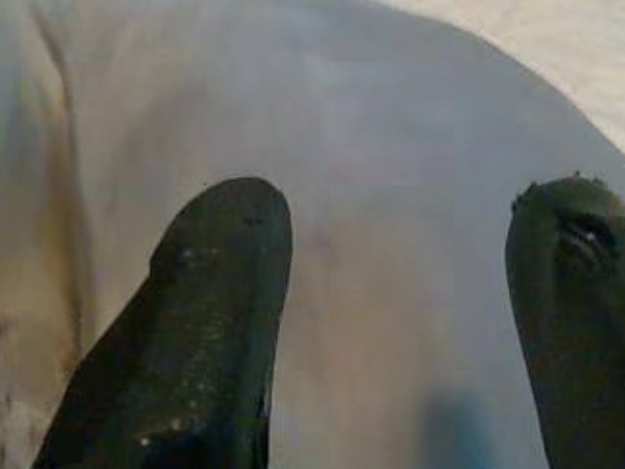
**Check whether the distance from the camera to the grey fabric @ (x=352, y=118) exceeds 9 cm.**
yep

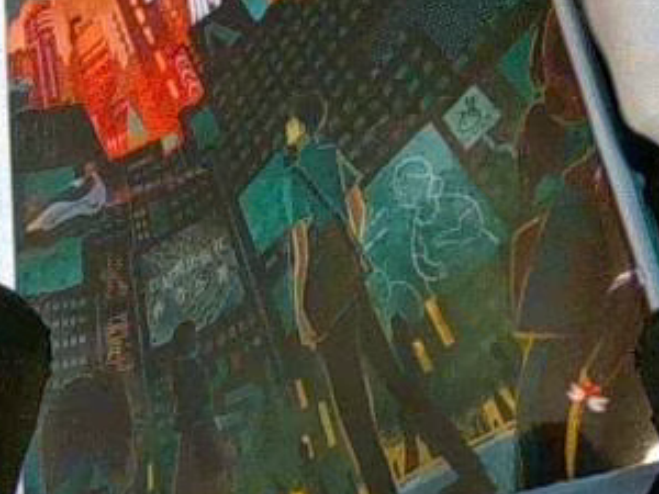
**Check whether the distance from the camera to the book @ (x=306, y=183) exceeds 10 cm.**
yep

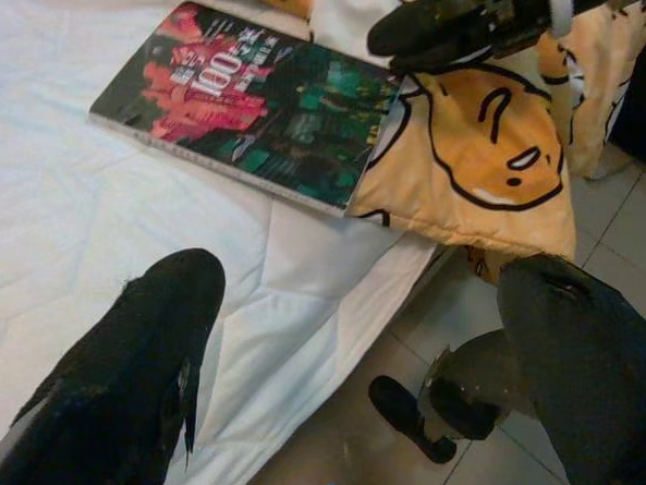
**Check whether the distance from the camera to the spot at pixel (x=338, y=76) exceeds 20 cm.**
yep

